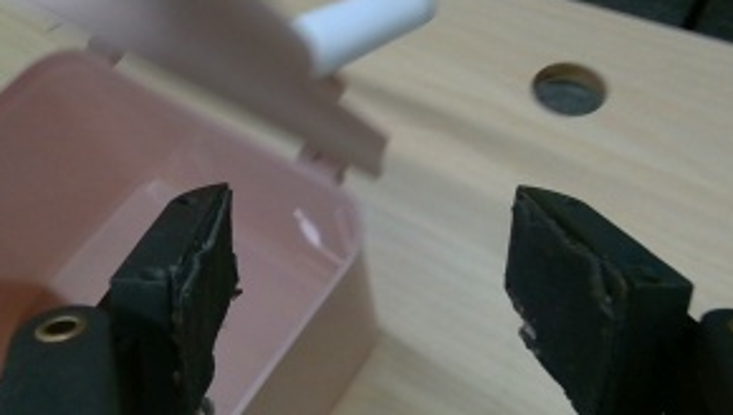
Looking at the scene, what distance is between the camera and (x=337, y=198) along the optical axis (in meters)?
0.222

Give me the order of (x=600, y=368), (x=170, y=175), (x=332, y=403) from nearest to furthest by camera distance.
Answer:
(x=600, y=368)
(x=332, y=403)
(x=170, y=175)

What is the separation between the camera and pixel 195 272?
7.4 centimetres

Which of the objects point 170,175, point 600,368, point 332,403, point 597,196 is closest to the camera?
point 600,368

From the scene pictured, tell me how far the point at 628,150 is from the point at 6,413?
37.6cm

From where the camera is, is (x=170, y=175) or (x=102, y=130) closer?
(x=102, y=130)

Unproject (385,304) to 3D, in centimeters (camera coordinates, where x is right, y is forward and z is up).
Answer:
(1.0, 32.7, -5.7)

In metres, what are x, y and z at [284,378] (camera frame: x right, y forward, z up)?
(-0.031, 0.201, -0.063)

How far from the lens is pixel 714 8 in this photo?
1.245 meters

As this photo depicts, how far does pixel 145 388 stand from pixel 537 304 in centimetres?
6.2

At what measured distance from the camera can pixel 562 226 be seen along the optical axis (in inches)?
3.42

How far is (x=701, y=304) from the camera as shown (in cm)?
31.1

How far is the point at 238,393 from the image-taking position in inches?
12.16

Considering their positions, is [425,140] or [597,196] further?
[425,140]

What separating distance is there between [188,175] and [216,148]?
0.307ft

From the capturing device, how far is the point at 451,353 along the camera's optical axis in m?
0.310

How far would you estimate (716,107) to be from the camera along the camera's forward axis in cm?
37.2

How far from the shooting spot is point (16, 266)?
325 mm

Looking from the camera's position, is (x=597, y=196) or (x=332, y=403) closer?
(x=332, y=403)

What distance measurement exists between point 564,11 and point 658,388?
0.411 metres

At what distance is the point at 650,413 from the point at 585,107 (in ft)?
1.142

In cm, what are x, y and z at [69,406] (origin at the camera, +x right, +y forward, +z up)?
(-3.0, 5.3, -2.0)
